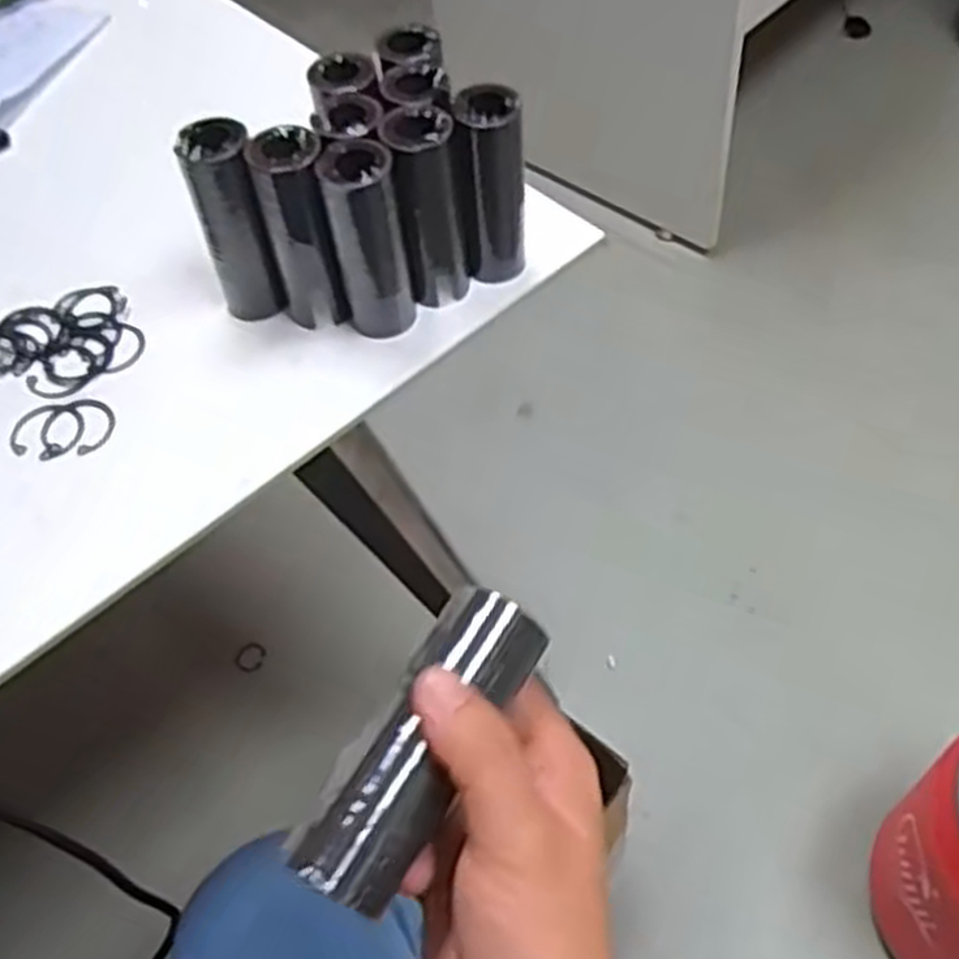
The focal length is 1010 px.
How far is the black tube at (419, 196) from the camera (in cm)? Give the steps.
Edges: (414, 109), (436, 307)
Actual size ~ 10.5 cm
Size in the image = sqrt((436 - 414)**2 + (307 - 109)**2) = 199 px
Distance from the camera = focal length * actual size / size in the image = 1010 * 10.5 / 199 = 53.3 cm
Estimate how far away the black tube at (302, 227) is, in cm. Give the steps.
Edges: (279, 126), (313, 329)
Actual size ~ 10.7 cm
Size in the image = sqrt((313 - 279)**2 + (329 - 126)**2) = 206 px
Distance from the camera = focal length * actual size / size in the image = 1010 * 10.7 / 206 = 52.5 cm
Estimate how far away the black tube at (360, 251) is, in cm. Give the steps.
Edges: (349, 140), (384, 339)
Actual size ~ 10.4 cm
Size in the image = sqrt((384 - 349)**2 + (339 - 140)**2) = 202 px
Distance from the camera = focal length * actual size / size in the image = 1010 * 10.4 / 202 = 52.0 cm
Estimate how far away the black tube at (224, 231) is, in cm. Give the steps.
Edges: (207, 118), (253, 321)
Actual size ~ 10.9 cm
Size in the image = sqrt((253 - 207)**2 + (321 - 118)**2) = 208 px
Distance from the camera = focal length * actual size / size in the image = 1010 * 10.9 / 208 = 52.9 cm
